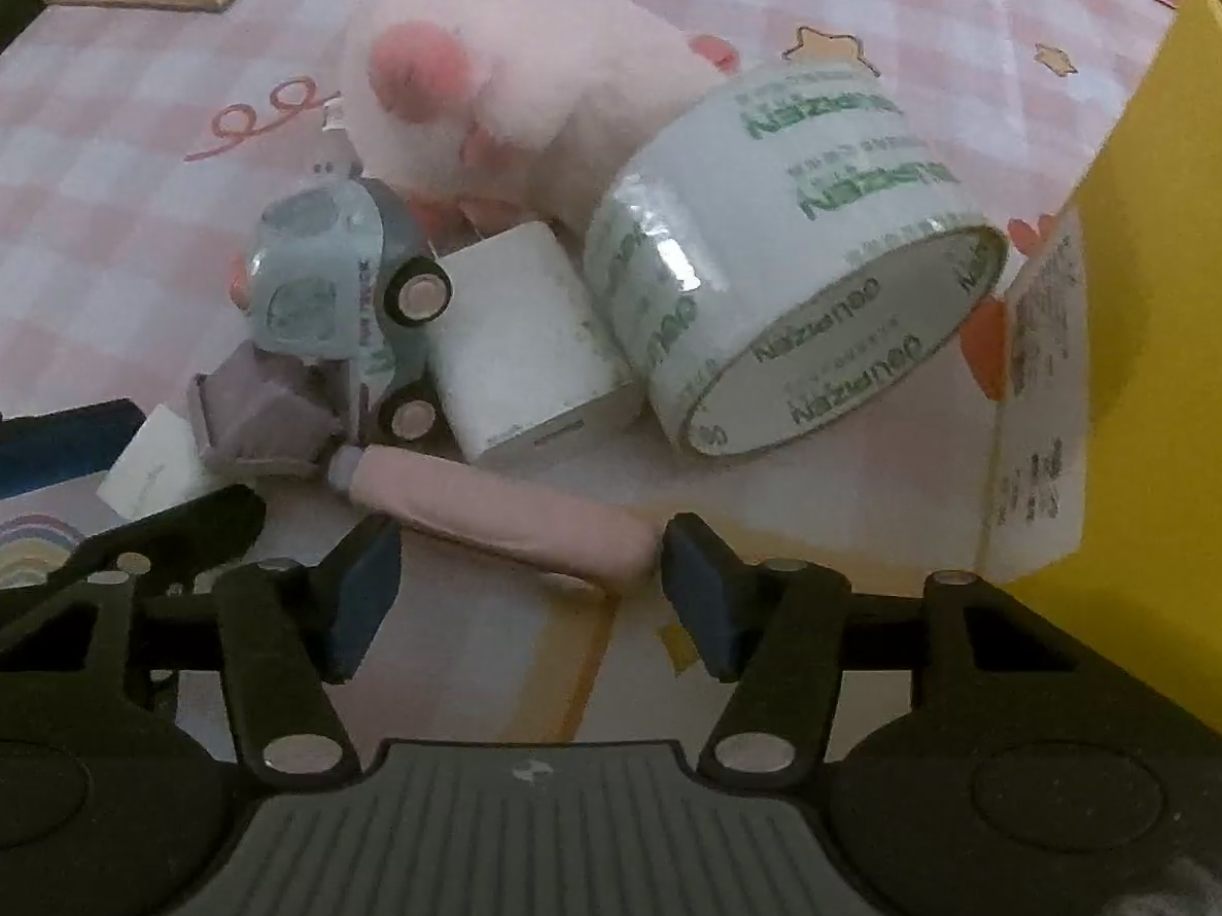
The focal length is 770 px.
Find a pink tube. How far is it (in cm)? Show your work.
Position in the image: (532, 524)
Edge pixels: (483, 549), (503, 478)
Size in the image = √((503 - 483)² + (549 - 478)²) = 74 px
Actual size ≈ 1.6 cm
Distance = focal length × actual size / size in the image = 770 × 1.6 / 74 = 16.6 cm
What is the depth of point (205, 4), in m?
0.29
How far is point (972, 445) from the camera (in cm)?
17.8
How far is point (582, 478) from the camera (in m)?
0.18
